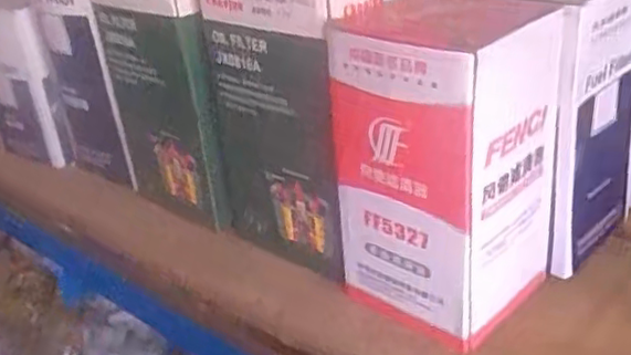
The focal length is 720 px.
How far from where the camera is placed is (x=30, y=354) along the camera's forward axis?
1.101 metres

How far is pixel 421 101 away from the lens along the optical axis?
32.0cm

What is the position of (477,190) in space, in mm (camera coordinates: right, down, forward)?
(73, 6, 325)

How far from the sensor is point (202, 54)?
1.389 ft

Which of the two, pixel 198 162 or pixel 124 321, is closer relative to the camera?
pixel 198 162

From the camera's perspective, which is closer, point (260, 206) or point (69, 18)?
point (260, 206)

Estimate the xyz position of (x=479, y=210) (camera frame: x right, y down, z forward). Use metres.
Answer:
(0.075, 0.015, 0.330)

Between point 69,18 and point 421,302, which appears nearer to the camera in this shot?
point 421,302

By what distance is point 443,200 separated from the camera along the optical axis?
1.077ft

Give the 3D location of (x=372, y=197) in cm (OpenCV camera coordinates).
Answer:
(2.9, 1.0, 36.5)

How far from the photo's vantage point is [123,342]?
1.043 m

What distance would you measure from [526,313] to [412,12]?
6.68 inches

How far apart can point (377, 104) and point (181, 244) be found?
0.199m

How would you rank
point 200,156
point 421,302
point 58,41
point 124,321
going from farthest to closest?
point 124,321, point 58,41, point 200,156, point 421,302

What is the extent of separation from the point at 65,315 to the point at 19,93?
1.895 feet

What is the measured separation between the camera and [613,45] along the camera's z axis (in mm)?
382

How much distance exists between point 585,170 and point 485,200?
100 millimetres

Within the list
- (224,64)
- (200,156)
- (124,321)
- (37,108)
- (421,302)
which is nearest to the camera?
(421,302)

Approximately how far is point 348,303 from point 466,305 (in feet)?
0.264

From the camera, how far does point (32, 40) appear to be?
0.549 meters

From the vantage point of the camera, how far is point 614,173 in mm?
423

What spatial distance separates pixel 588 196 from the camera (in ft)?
1.340

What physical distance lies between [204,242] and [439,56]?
24.1cm
